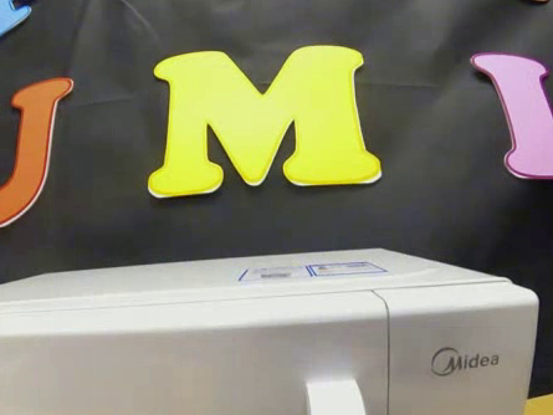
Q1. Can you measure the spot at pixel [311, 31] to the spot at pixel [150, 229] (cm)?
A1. 47.1 cm

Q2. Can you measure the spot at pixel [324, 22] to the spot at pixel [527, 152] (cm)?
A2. 43.8 cm

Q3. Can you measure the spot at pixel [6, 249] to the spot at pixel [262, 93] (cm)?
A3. 49.5 cm

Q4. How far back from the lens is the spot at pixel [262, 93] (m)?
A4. 0.630 m

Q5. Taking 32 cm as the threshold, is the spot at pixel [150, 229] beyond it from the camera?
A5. Yes

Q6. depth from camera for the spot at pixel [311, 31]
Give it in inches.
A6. 25.8 in

